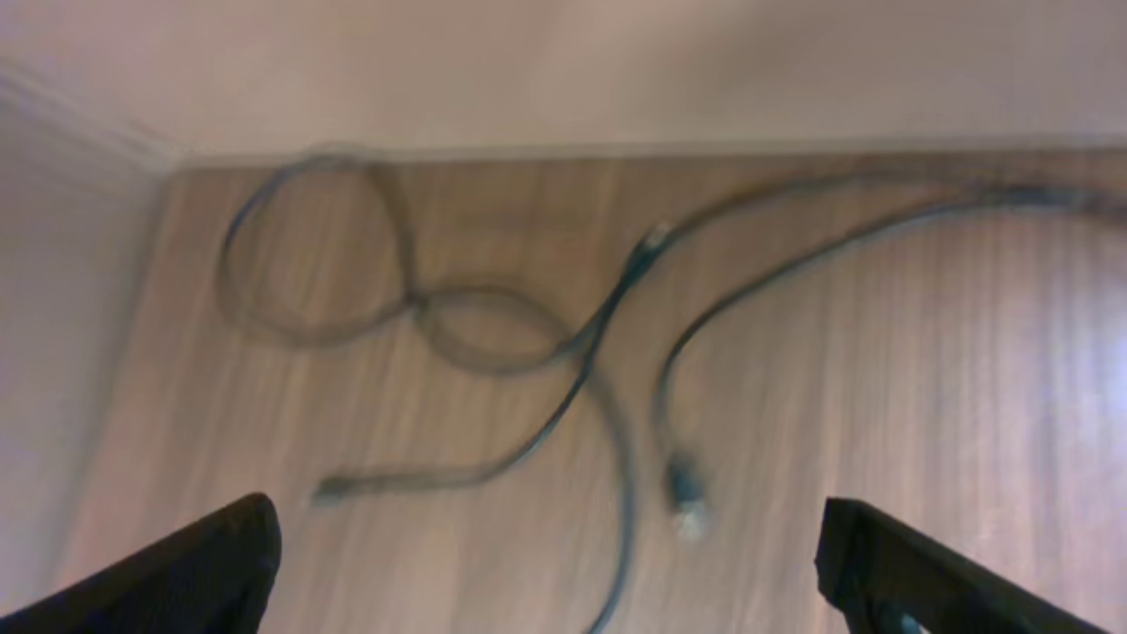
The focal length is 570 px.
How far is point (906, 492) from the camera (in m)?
0.245
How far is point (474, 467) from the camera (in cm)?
31.9
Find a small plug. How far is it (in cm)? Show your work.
Position in the image: (682, 481)
Endpoints: (678, 452), (695, 539)
Apparent span = √((695 − 678)² + (539 − 452)²) = 89 px
Real span ≈ 4.1 cm
Depth = focal length × real span / apparent span = 570 × 4.1 / 89 = 26.3 cm
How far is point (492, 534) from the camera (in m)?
0.307
